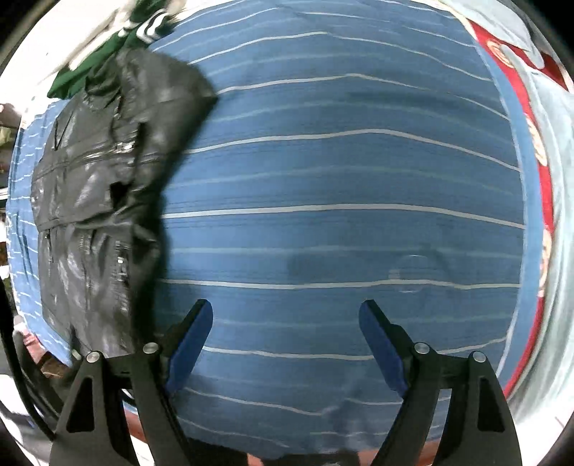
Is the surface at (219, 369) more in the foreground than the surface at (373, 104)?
No
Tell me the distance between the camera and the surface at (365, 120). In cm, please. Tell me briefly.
It's roughly 14.8 cm from the lens.
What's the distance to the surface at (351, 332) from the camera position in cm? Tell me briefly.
16.2 cm, roughly.
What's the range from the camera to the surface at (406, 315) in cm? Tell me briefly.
Close to 15.4 cm.
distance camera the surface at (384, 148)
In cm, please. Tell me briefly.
Looks like 14.8 cm.
